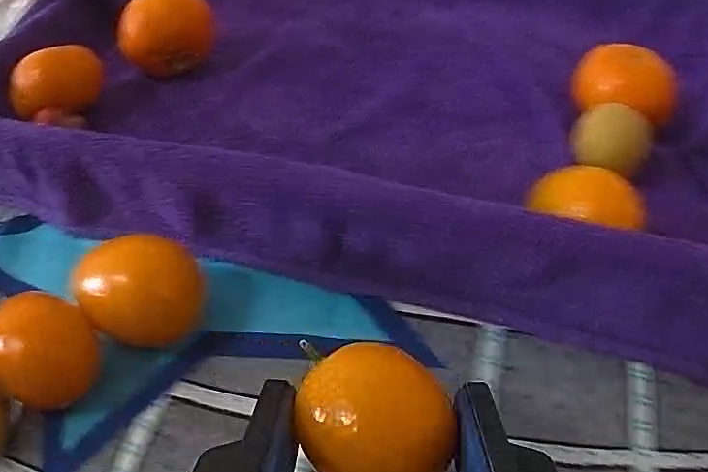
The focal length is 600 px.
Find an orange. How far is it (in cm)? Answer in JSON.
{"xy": [371, 416], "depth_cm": 10.1}
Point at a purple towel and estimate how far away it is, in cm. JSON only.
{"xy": [371, 118], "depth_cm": 22.2}
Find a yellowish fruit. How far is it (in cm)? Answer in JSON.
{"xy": [614, 136], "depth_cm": 18.3}
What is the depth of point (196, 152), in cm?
16.2
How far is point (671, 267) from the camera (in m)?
0.134
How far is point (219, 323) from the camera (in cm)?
16.6
